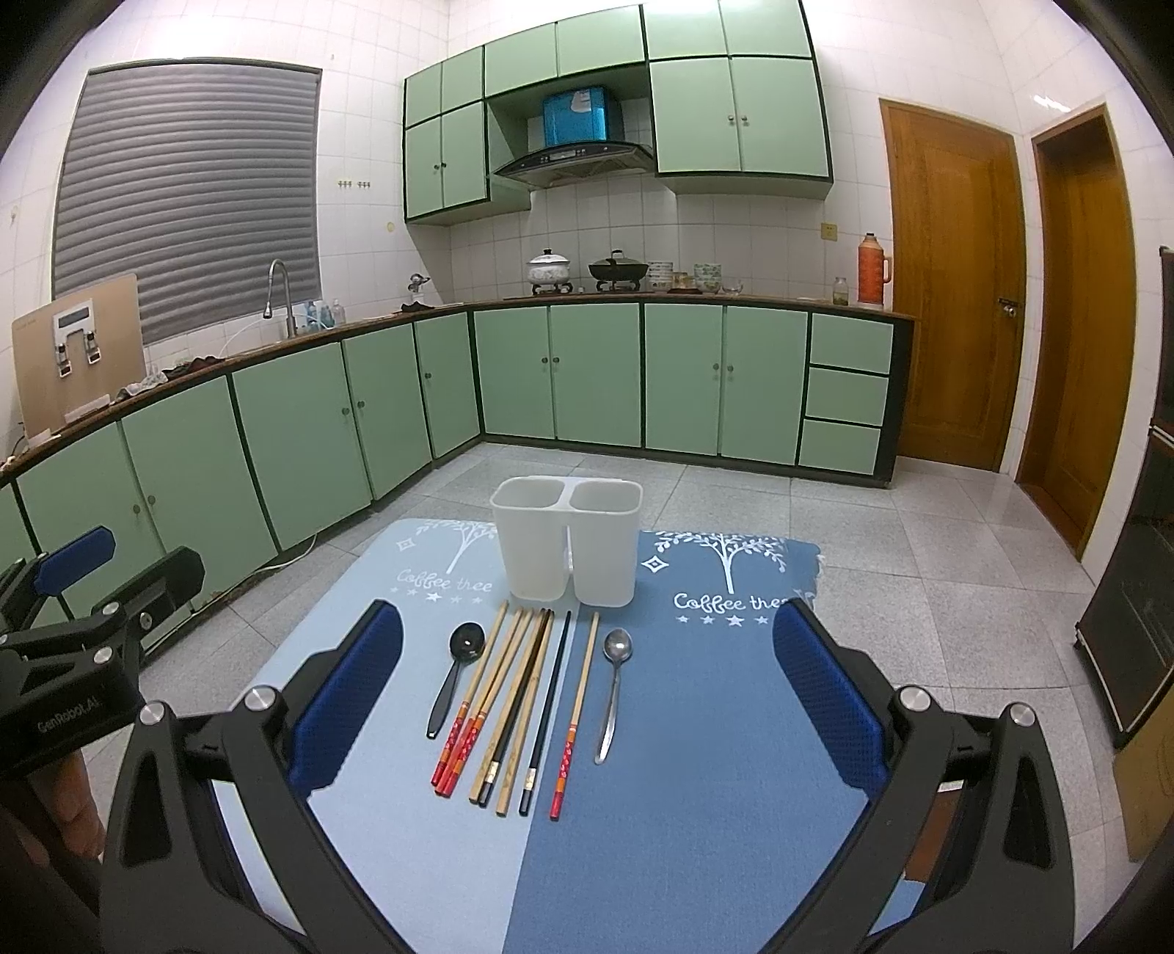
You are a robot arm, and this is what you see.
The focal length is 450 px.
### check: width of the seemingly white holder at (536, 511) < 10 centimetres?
no

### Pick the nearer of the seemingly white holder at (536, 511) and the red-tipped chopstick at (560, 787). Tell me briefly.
The red-tipped chopstick.

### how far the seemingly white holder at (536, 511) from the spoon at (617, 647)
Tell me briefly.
Best guess: 15.4 centimetres.

